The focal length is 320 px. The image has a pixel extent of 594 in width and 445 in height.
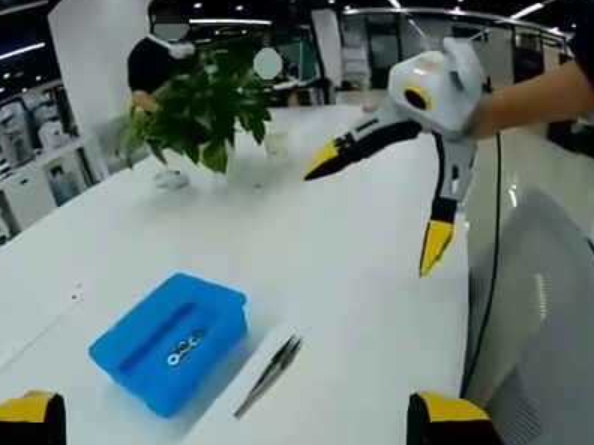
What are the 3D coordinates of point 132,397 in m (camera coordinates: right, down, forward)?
(-0.178, 0.198, 0.280)

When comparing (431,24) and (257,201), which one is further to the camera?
(431,24)

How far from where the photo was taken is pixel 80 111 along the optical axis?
9.683 ft

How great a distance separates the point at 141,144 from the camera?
0.640 m

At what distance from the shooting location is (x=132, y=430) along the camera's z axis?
0.242 m

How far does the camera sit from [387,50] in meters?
5.275

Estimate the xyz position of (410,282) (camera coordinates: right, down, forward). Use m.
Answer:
(0.163, 0.080, 0.423)

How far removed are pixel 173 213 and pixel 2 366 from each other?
50.4 centimetres

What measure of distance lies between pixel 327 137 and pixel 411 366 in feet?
3.128

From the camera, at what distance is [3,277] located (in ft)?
1.693

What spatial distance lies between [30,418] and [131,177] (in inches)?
43.76

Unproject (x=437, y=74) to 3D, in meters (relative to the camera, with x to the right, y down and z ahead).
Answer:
(0.120, -0.122, 0.221)

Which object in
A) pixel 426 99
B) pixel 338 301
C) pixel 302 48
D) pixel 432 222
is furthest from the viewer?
pixel 302 48

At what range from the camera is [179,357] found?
1.077 ft

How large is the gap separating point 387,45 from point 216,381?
638.3 centimetres

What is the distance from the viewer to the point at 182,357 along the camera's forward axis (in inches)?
12.99

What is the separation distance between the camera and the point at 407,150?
93.8 cm

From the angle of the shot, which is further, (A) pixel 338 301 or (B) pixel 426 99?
(A) pixel 338 301

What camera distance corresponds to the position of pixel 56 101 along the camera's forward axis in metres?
3.238

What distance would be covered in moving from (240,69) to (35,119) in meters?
4.201

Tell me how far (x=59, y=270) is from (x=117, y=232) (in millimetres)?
166

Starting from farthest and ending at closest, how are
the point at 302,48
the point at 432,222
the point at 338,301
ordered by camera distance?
the point at 302,48
the point at 338,301
the point at 432,222

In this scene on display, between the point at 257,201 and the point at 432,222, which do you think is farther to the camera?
the point at 257,201
